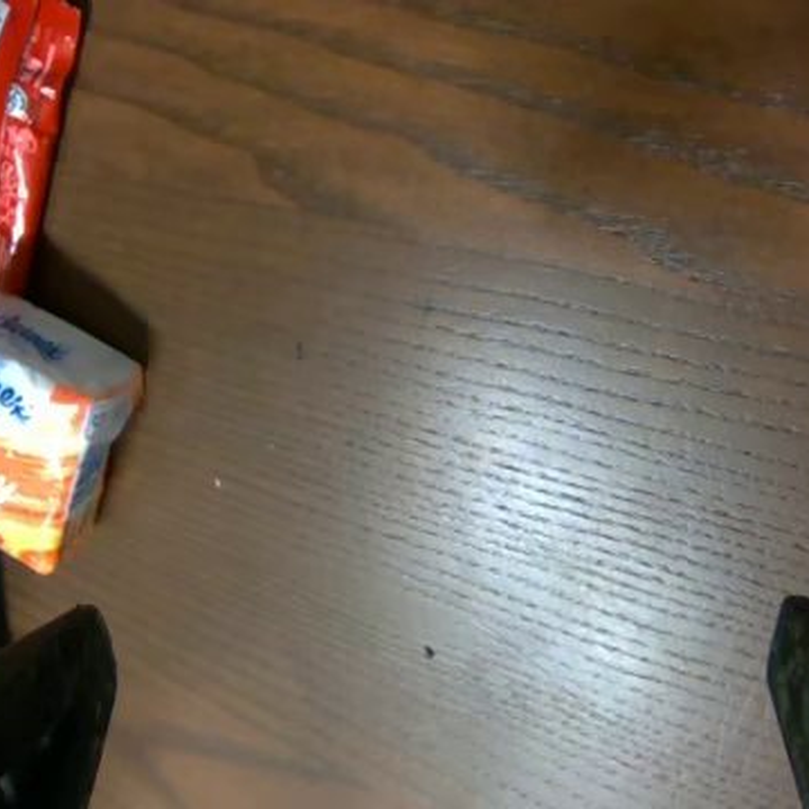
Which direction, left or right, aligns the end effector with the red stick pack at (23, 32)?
The red stick pack at (23, 32)? left.
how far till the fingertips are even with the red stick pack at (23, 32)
5.1 inches forward.
